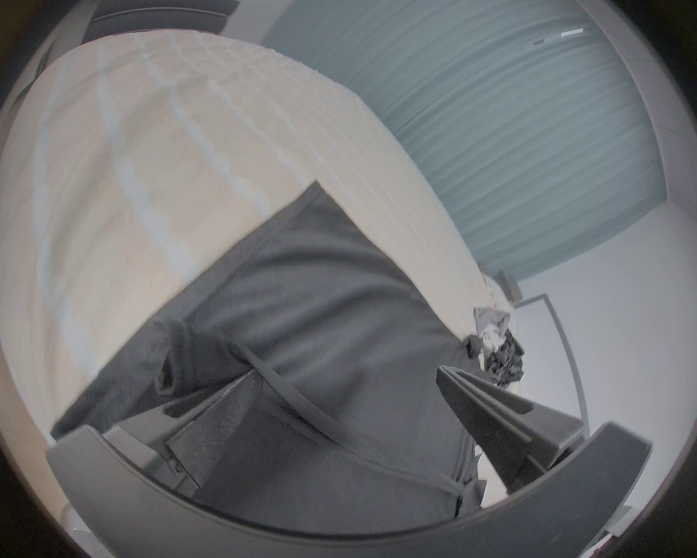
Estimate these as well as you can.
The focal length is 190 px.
**If you stretched a string from point (x=318, y=274) straight to point (x=415, y=269), how long would it be in cm?**
approx 23.0 centimeters

**Quick one: depth of point (x=231, y=214) in cm?**
Somewhere near 12.6 centimeters.

**Between point (x=415, y=269) and point (x=337, y=197), which is further from where the shot was taken?**
Point (x=415, y=269), it's more distant.

